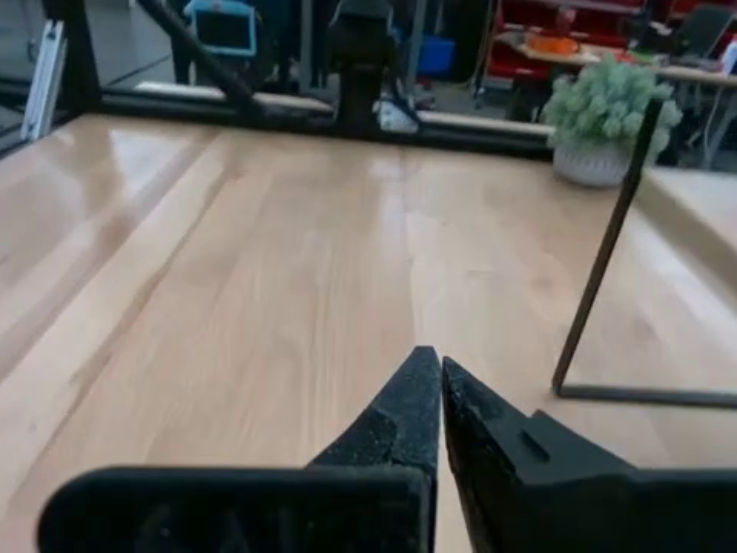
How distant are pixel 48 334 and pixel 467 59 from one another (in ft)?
13.110

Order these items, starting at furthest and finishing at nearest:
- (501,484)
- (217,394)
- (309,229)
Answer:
(309,229)
(217,394)
(501,484)

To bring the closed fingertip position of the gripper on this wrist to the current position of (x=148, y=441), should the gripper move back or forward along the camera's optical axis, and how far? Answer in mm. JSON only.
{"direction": "forward", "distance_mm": 145}

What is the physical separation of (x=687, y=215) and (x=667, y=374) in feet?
0.576

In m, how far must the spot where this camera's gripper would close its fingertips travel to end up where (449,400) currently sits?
0.021

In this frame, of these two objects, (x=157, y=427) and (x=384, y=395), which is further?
(x=157, y=427)

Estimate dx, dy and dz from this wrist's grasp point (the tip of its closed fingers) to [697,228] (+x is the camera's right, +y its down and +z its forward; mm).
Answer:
(117, -39, 84)

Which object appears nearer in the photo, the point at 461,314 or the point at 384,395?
the point at 384,395

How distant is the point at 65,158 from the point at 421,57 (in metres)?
3.556

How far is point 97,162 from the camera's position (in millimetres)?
537

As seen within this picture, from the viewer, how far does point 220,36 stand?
2415 millimetres

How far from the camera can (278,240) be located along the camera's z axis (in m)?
0.433

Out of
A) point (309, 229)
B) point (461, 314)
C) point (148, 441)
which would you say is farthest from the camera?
point (309, 229)

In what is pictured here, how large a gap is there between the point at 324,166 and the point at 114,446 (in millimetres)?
405

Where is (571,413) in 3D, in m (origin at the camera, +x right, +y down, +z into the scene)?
(0.122, 0.083, 0.294)

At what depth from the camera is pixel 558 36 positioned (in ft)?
9.353

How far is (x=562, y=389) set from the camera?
30.7 cm

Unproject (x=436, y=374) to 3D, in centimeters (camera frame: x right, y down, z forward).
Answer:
(1.3, 1.8, 9.1)

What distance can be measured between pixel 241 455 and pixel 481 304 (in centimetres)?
20.9

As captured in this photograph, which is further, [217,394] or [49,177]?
[49,177]

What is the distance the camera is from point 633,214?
1.813 ft

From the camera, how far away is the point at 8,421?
0.257 meters

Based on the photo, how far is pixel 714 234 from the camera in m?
0.183

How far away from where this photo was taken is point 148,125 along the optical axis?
0.644 meters

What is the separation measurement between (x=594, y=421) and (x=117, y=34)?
4.882 metres

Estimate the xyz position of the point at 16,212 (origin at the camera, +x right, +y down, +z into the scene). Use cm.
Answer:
(-30.1, -5.4, 43.2)

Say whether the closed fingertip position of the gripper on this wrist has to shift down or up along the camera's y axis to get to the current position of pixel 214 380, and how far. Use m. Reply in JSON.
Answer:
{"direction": "down", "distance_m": 0.041}
